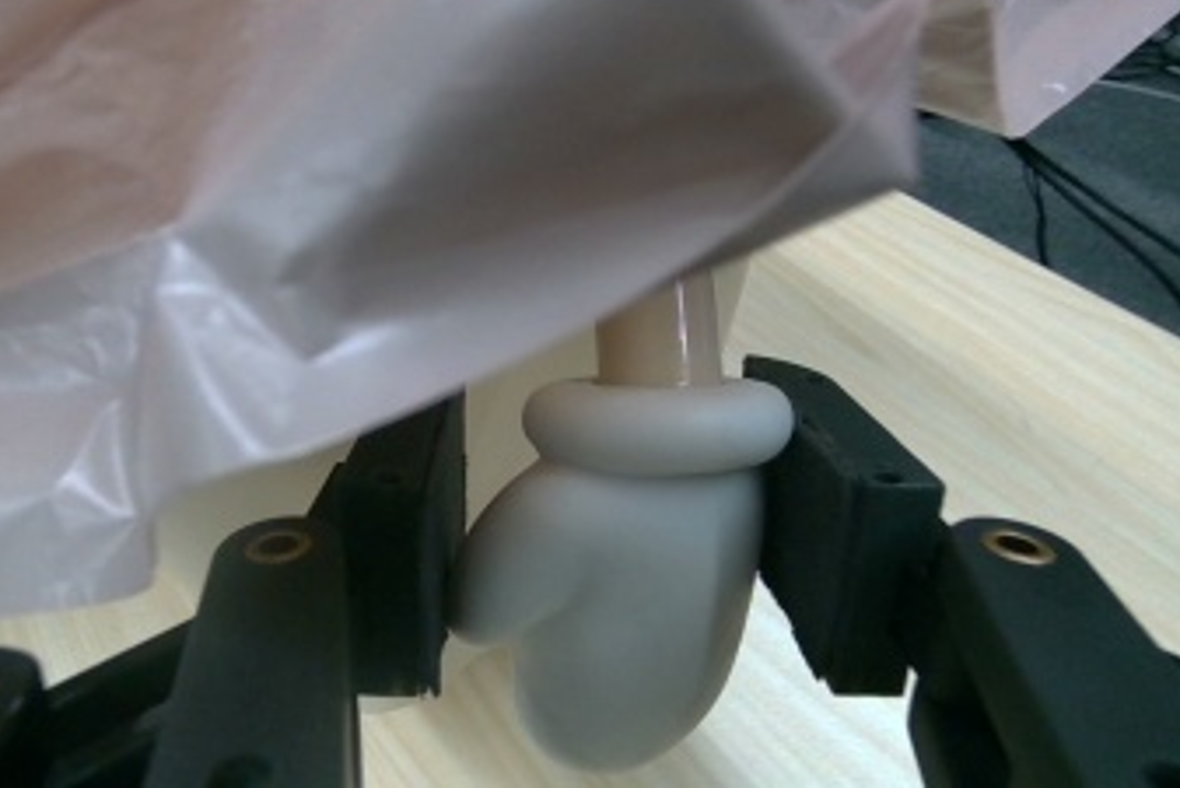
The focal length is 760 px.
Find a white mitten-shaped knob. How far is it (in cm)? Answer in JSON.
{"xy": [614, 544], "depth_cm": 8.4}
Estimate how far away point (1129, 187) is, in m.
1.41
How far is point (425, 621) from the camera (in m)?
0.08
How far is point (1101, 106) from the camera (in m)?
1.58
